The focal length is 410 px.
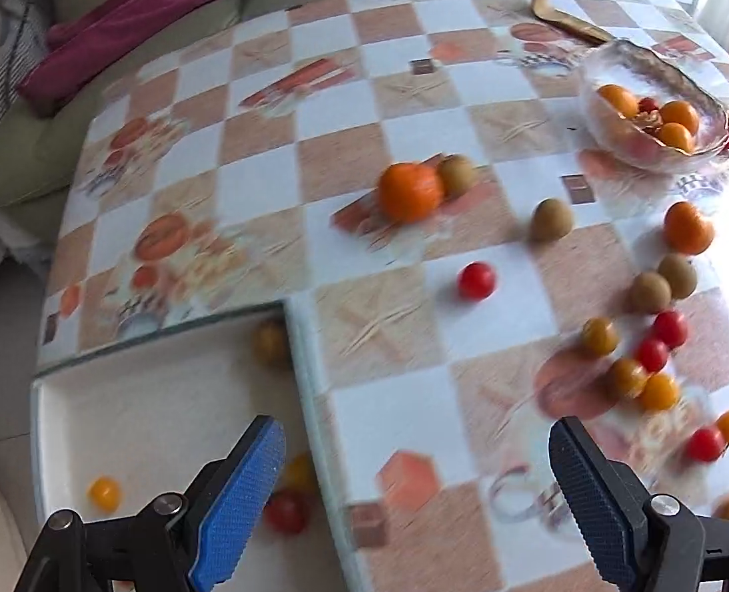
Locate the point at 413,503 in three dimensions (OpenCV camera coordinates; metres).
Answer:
(0.022, 0.104, 0.187)

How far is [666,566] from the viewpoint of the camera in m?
0.045

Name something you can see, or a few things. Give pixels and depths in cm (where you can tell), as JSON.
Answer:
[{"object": "purple cloth", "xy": [145, 15], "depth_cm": 59.6}, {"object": "glass bowl", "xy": [652, 112]}, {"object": "white tray", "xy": [145, 389], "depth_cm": 23.4}]

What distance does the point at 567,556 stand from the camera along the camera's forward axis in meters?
0.160

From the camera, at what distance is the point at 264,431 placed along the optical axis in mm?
103

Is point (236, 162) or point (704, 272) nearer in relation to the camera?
point (704, 272)

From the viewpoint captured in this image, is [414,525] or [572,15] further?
[572,15]

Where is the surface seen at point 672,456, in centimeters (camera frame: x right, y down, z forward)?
(16.8, 8.9, 16.7)

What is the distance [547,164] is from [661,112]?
114mm

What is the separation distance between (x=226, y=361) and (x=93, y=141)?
343mm

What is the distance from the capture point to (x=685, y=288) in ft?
0.613

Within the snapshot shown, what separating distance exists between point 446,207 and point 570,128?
126 mm

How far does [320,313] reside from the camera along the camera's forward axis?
23.8cm

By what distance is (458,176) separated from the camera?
23.8cm

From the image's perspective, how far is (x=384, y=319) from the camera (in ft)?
0.755

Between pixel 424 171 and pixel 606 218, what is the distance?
124 millimetres

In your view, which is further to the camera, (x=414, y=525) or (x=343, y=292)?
(x=343, y=292)

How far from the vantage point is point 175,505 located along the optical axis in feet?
0.240
